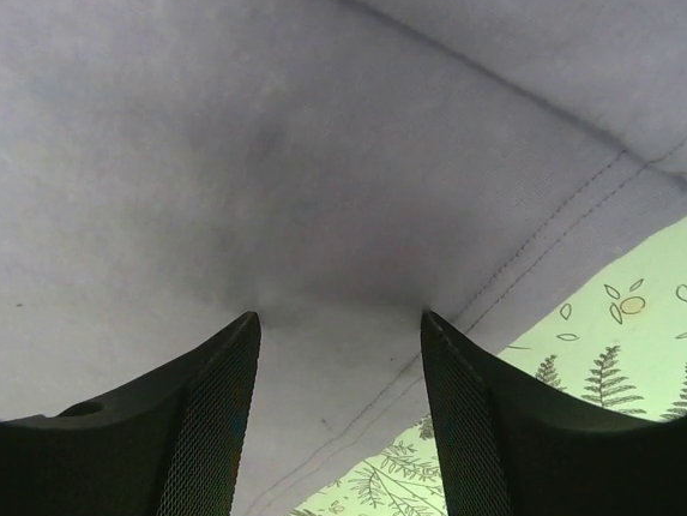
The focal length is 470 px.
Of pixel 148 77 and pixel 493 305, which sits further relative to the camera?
pixel 493 305

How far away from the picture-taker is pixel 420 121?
0.368ft

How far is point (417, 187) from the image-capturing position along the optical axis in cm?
12.3

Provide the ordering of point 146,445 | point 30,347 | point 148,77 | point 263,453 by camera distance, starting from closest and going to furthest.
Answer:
point 146,445, point 148,77, point 30,347, point 263,453

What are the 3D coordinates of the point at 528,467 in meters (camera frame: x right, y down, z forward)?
(0.025, 0.028, 0.062)

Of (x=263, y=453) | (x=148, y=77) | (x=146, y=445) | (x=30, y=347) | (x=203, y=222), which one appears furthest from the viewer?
(x=263, y=453)

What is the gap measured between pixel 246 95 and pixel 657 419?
0.188 meters

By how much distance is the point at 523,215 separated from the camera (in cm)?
12.7

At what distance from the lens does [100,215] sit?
13.4 centimetres

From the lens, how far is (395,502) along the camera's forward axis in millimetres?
236

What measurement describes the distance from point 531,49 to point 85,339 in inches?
6.59

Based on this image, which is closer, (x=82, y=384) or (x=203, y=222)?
(x=203, y=222)

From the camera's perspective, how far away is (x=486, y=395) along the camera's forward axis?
8.2 centimetres

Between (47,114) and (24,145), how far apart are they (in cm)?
1.3

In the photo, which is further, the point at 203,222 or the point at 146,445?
the point at 203,222

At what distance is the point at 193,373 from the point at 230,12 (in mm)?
75

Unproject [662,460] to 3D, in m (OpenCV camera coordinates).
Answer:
(0.028, 0.018, 0.041)

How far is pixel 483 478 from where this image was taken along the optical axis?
0.082 m

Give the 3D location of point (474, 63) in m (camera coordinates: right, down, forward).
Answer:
(0.029, -0.043, 0.103)

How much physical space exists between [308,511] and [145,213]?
0.191 m

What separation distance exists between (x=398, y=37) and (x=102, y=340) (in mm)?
143

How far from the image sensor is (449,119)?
0.111m

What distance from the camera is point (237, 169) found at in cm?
12.3
